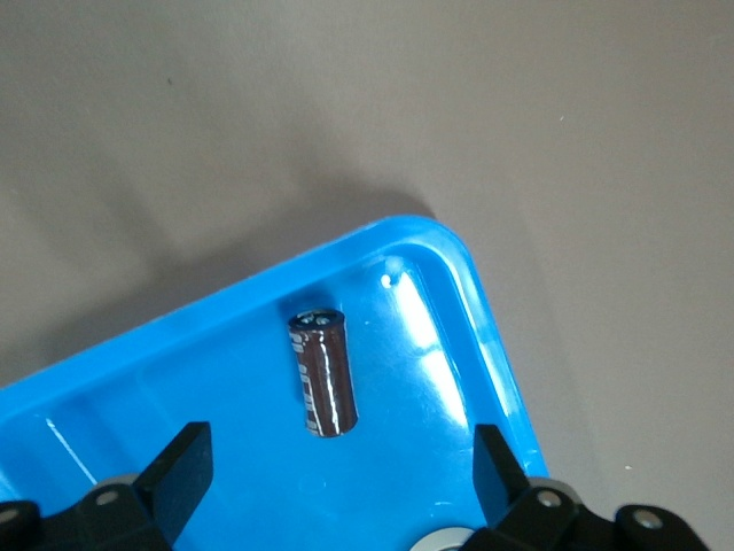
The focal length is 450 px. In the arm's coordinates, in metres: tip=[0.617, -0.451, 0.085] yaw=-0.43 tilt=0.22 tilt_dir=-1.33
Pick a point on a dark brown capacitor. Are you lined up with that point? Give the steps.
Dark brown capacitor: pixel (321, 373)
Going straight down, the gripper lands at: (333, 374)
Error right in the picture ≈ -0.006 m
Error up in the picture ≈ 0.001 m
Picture right, in the arm's axes = (cos(yaw), sin(yaw)) = (cos(-0.43), sin(-0.43)) = (0.909, -0.417)
Picture up, in the arm's axes = (-sin(yaw), cos(yaw)) = (0.417, 0.909)
Move = error right · picture right + error up · picture up = -0.006 · (0.909, -0.417) + 0.001 · (0.417, 0.909) = (-0.005, 0.003) m
New position = tip + move = (0.617, -0.451) + (-0.005, 0.003) = (0.612, -0.448) m
Length of the move = √((-0.005)² + 0.003²) = 0.006 m
Lined up (within 0.02 m)? 0.006 < 0.02, so yes
